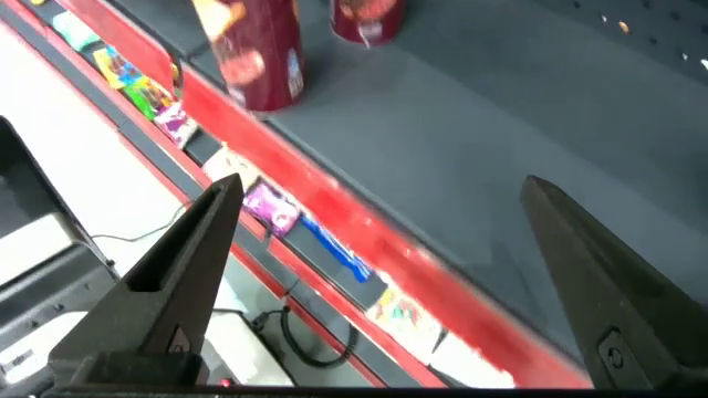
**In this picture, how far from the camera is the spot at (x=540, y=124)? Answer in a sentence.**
I'd say 29 cm.

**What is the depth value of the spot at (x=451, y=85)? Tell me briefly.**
Maybe 31 cm.

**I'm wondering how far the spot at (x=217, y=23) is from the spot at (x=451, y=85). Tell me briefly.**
roughly 19 cm

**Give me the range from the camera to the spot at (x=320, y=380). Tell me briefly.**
Estimated at 100 cm.

